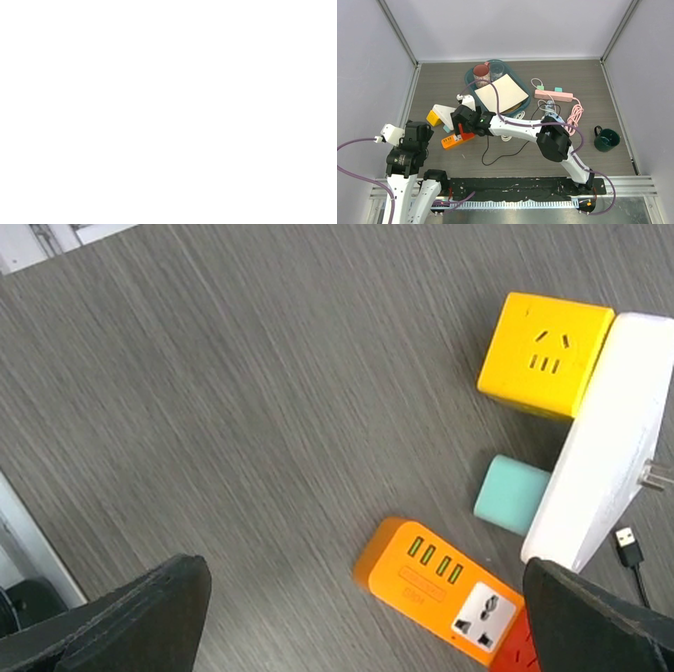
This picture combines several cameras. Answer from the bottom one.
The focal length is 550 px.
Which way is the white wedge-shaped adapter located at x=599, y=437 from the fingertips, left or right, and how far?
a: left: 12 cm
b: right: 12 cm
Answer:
b
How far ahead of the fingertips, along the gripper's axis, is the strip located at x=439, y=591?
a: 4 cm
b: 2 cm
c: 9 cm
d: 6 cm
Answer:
c
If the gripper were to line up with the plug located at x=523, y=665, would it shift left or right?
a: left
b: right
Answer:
b
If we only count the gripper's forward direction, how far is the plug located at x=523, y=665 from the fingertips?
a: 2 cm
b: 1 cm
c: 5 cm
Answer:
c
